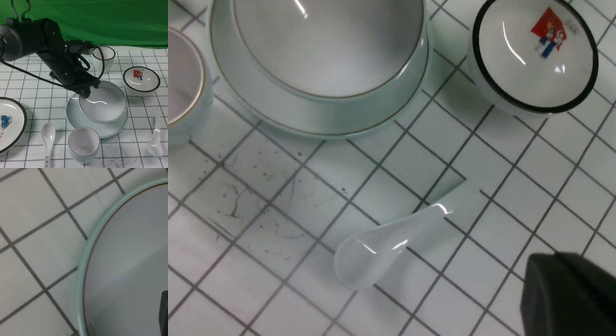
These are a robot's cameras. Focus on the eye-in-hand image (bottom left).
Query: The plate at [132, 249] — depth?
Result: I'd estimate 156 mm.
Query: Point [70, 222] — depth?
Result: I'd estimate 154 mm.
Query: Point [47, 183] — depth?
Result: I'd estimate 151 mm.
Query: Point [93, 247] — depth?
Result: I'd estimate 149 mm.
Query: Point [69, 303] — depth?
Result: I'd estimate 154 mm.
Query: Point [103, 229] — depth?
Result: I'd estimate 148 mm.
